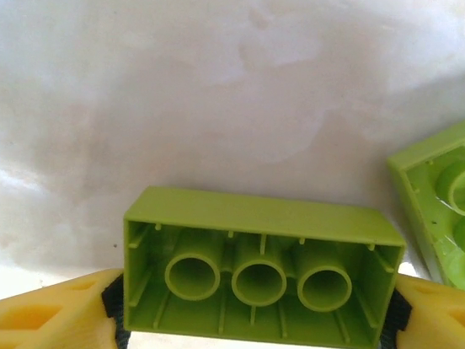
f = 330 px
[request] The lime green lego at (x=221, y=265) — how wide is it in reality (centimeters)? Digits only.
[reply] 3.5
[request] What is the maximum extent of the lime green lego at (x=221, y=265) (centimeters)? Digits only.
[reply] 6.3
